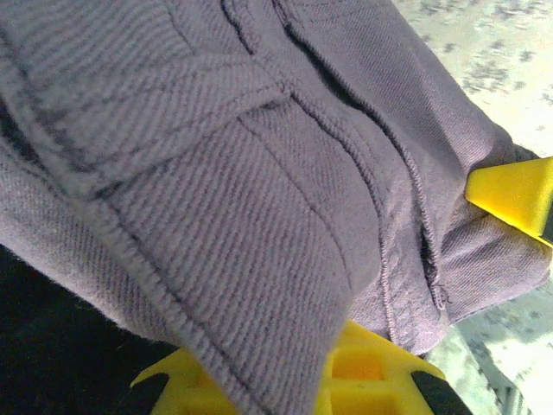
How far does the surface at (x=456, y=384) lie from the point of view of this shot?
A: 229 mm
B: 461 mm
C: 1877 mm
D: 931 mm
B

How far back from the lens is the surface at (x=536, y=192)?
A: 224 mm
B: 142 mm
B

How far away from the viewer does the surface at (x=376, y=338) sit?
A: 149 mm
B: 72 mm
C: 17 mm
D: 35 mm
B

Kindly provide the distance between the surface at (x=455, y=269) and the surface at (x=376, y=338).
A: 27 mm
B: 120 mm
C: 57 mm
B

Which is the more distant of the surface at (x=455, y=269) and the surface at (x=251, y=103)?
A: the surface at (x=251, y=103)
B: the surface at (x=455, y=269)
B

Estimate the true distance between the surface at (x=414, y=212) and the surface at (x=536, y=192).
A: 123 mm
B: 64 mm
B

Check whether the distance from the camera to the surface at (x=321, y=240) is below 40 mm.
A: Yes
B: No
B

